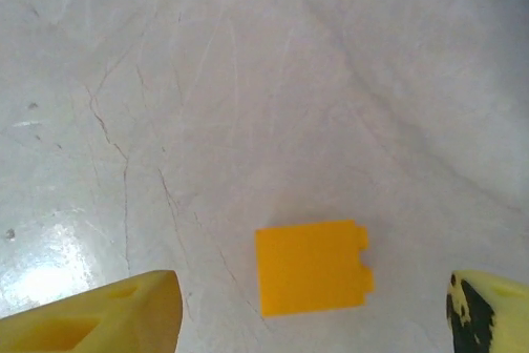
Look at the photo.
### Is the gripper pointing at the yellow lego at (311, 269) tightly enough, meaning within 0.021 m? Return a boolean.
false

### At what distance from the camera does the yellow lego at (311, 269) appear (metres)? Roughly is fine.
approximately 0.15 m

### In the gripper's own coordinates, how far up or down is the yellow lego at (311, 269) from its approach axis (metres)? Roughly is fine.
down: 0.04 m

